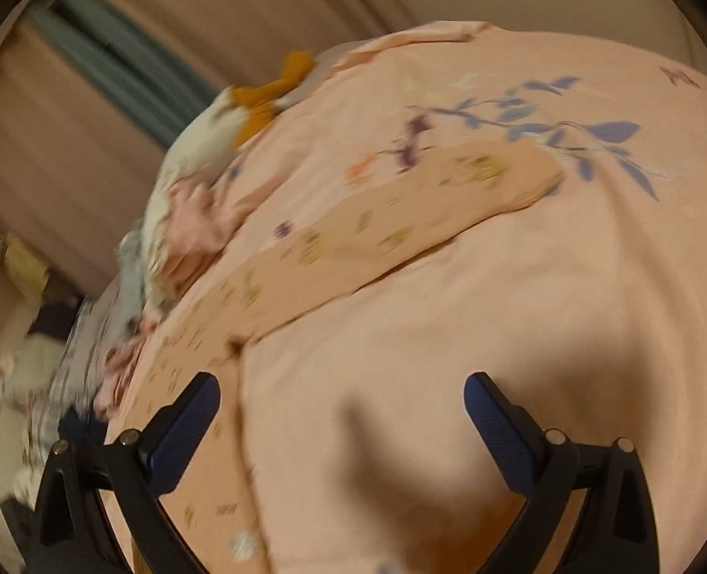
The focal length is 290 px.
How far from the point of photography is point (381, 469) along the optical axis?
0.132 meters

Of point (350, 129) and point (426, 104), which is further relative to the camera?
point (350, 129)

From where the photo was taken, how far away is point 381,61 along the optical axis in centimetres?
41.2

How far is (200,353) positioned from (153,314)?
342 mm

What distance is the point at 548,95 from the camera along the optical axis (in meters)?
0.191

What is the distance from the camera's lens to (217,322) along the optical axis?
13.92 inches

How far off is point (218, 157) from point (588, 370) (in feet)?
2.728

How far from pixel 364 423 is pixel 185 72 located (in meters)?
1.383

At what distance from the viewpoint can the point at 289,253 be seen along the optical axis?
1.041 ft

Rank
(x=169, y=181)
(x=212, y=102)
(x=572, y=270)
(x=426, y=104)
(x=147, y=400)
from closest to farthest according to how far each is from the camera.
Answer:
(x=572, y=270), (x=426, y=104), (x=147, y=400), (x=169, y=181), (x=212, y=102)

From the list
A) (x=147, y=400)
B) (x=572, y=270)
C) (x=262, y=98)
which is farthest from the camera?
(x=262, y=98)

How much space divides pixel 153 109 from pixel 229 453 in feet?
4.470

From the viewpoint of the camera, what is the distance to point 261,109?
0.629 metres

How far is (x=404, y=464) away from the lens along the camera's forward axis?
12.7 cm

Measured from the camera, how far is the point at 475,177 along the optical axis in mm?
193

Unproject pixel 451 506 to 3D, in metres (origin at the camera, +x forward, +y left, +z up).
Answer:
(0.100, -0.046, -0.101)

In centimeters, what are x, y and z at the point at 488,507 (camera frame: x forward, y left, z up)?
(9.1, -6.1, -9.7)

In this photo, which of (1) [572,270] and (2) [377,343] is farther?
(2) [377,343]

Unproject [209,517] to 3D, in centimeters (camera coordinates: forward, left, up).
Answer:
(17.1, 12.5, -20.3)

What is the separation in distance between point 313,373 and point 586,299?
7.01 inches

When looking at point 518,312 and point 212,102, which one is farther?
point 212,102

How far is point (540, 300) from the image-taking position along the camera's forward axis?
0.423 ft

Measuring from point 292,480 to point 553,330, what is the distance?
179 mm
